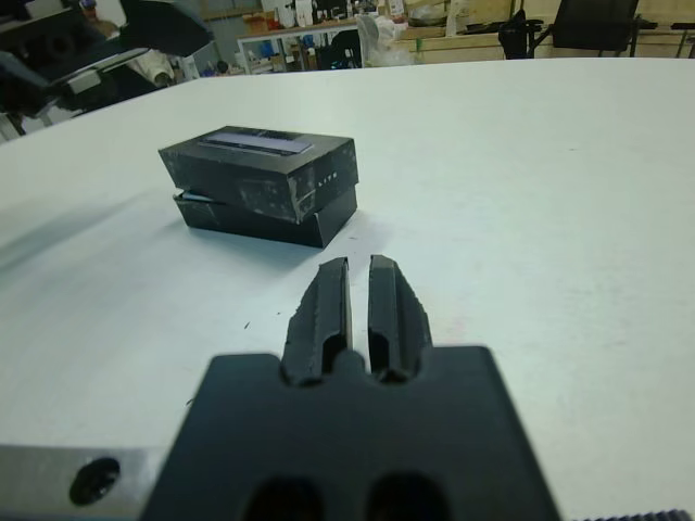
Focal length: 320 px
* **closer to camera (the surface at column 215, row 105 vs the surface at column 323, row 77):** the surface at column 215, row 105
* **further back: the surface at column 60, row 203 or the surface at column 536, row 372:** the surface at column 60, row 203
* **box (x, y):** column 260, row 225
